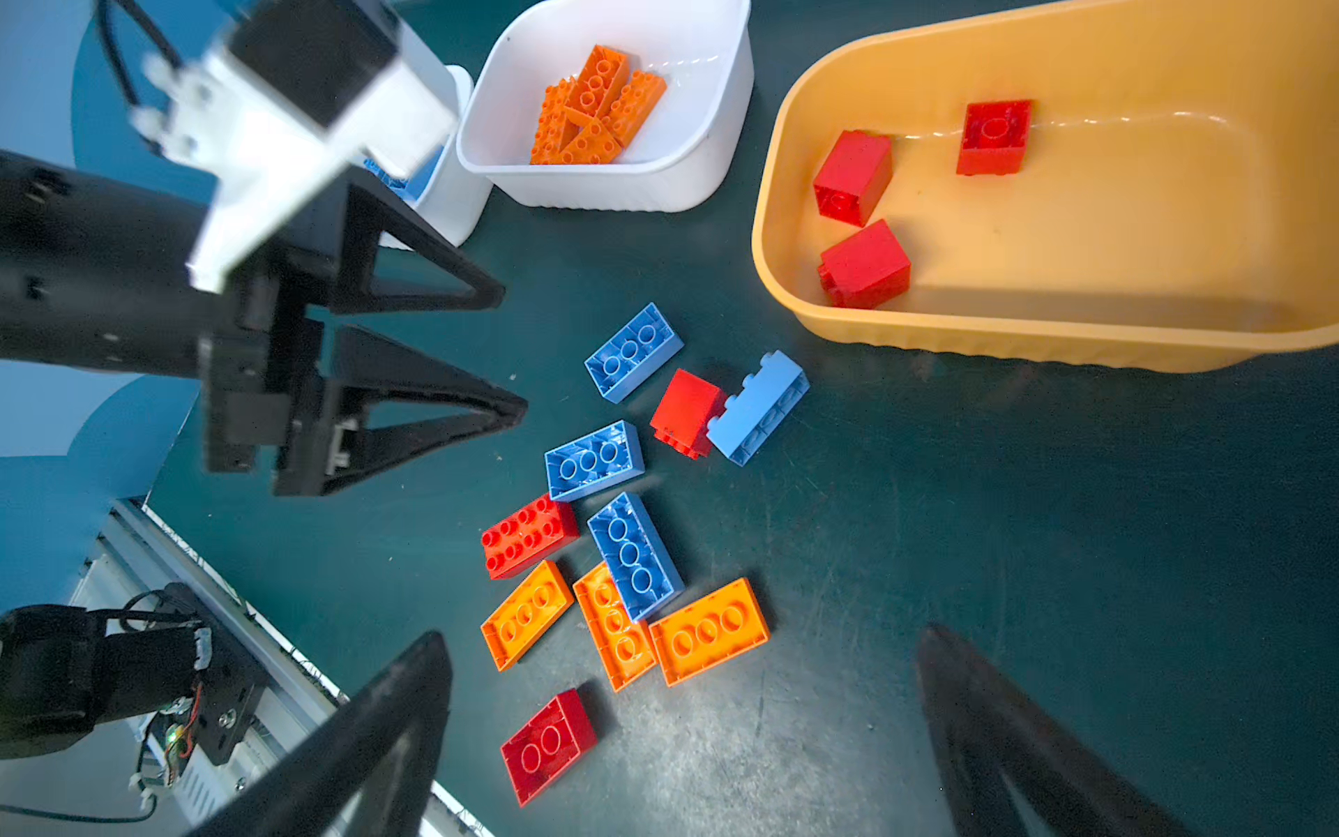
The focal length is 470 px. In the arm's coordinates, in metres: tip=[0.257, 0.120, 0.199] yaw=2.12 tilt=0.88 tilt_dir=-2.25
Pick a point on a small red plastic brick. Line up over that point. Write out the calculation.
Small red plastic brick: pixel (555, 739)
Where the gripper would land: (798, 618)
Gap right in the image ≈ -0.147 m
Gap up in the image ≈ -0.066 m
Image right, in the arm's axes = (cos(yaw), sin(yaw)) = (cos(2.12), sin(2.12)) = (-0.522, 0.853)
Image up, in the arm's axes = (-sin(yaw), cos(yaw)) = (-0.853, -0.522)
Move = gap right × image right + gap up × image up = -0.147 × (-0.522, 0.853) + (-0.066) × (-0.853, -0.522) = (0.133, -0.091) m
New position = tip + move = (0.257, 0.120) + (0.133, -0.091) = (0.390, 0.029) m
Length of the move = √(0.133² + (-0.091)²) = 0.161 m
Lined up already (within 0.02 m)? 0.161 ≥ 0.02, so no
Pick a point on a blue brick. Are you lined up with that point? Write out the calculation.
Blue brick: pixel (755, 411)
Where the gripper would land: (798, 618)
Gap right in the image ≈ -0.011 m
Gap up in the image ≈ 0.105 m
Image right, in the arm's axes = (cos(yaw), sin(yaw)) = (cos(2.12), sin(2.12)) = (-0.522, 0.853)
Image up, in the arm's axes = (-sin(yaw), cos(yaw)) = (-0.853, -0.522)
Move = gap right × image right + gap up × image up = -0.011 × (-0.522, 0.853) + 0.105 × (-0.853, -0.522) = (-0.084, -0.064) m
New position = tip + move = (0.257, 0.120) + (-0.084, -0.064) = (0.173, 0.056) m
Length of the move = √((-0.084)² + (-0.064)²) = 0.106 m
Lined up (within 0.02 m)? 0.106 ≥ 0.02, so no
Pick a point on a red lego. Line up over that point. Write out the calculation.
Red lego: pixel (867, 266)
Where the gripper would land: (798, 618)
Gap right in the image ≈ 0.059 m
Gap up in the image ≈ 0.179 m
Image right, in the arm's axes = (cos(yaw), sin(yaw)) = (cos(2.12), sin(2.12)) = (-0.522, 0.853)
Image up, in the arm's axes = (-sin(yaw), cos(yaw)) = (-0.853, -0.522)
Move = gap right × image right + gap up × image up = 0.059 × (-0.522, 0.853) + 0.179 × (-0.853, -0.522) = (-0.183, -0.043) m
New position = tip + move = (0.257, 0.120) + (-0.183, -0.043) = (0.074, 0.077) m
Length of the move = √((-0.183)² + (-0.043)²) = 0.188 m
Lined up already (within 0.02 m)? 0.188 ≥ 0.02, so no
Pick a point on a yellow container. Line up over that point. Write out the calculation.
Yellow container: pixel (1151, 251)
Where the gripper would land: (798, 618)
Gap right in the image ≈ 0.197 m
Gap up in the image ≈ 0.170 m
Image right, in the arm's axes = (cos(yaw), sin(yaw)) = (cos(2.12), sin(2.12)) = (-0.522, 0.853)
Image up, in the arm's axes = (-sin(yaw), cos(yaw)) = (-0.853, -0.522)
Move = gap right × image right + gap up × image up = 0.197 × (-0.522, 0.853) + 0.170 × (-0.853, -0.522) = (-0.248, 0.079) m
New position = tip + move = (0.257, 0.120) + (-0.248, 0.079) = (0.009, 0.199) m
Length of the move = √((-0.248)² + 0.079²) = 0.260 m
Lined up already (within 0.02 m)? 0.260 ≥ 0.02, so no
